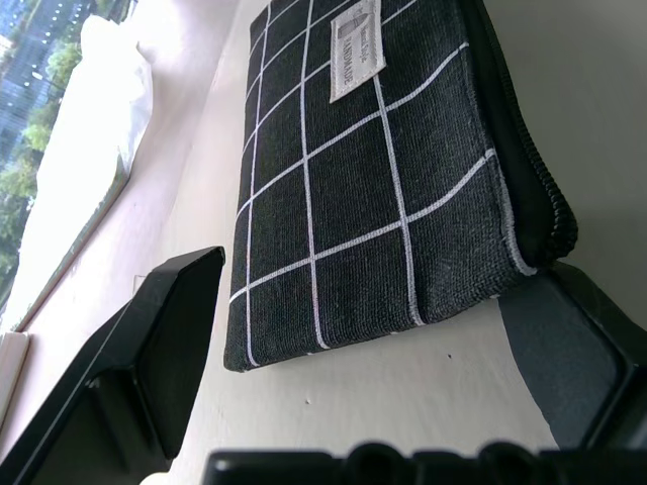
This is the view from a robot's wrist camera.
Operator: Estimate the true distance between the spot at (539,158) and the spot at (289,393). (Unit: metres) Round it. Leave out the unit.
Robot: 0.10
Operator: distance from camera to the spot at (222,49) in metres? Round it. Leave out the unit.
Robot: 0.32
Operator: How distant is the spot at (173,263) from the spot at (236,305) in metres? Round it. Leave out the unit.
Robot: 0.07
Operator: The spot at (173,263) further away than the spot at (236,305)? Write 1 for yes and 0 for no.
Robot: 0
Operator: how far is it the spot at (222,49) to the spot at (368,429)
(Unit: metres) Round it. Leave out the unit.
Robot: 0.31
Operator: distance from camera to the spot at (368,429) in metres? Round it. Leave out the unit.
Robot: 0.11
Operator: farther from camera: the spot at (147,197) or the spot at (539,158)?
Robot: spot at (147,197)
